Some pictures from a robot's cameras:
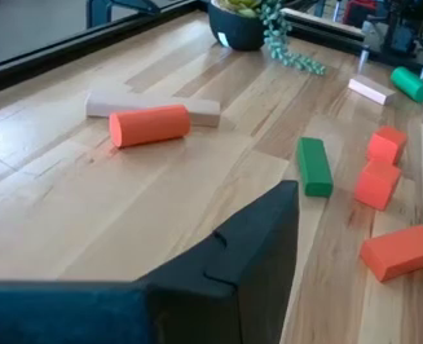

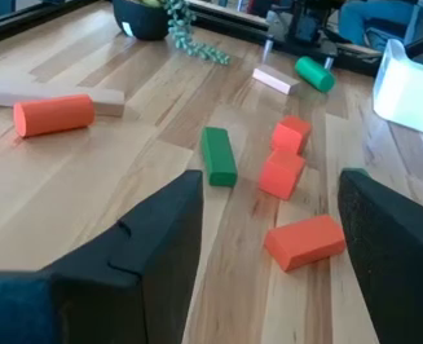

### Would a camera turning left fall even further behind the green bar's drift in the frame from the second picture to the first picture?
Yes

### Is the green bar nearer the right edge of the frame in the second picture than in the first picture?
No

